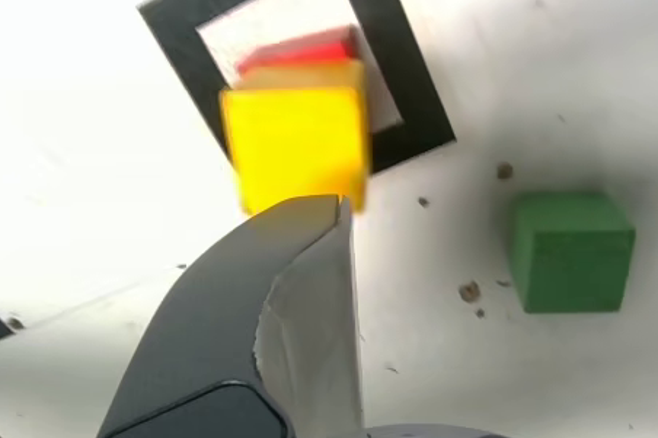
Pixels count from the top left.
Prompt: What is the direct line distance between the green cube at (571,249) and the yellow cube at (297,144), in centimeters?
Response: That's roughly 12.3 cm.

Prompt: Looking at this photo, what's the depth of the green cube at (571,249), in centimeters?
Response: It's about 22.6 cm away.

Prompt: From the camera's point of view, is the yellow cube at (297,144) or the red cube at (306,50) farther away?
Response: The red cube lies farther out.

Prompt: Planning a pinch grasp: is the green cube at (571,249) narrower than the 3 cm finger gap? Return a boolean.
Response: False

